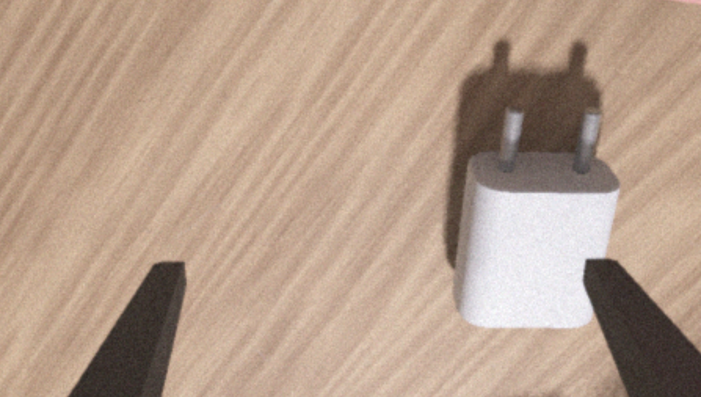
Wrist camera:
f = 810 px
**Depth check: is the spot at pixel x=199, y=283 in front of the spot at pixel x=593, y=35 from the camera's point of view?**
no

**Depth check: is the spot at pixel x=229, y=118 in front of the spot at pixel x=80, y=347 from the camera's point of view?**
yes

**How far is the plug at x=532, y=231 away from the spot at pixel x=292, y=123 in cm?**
6.5

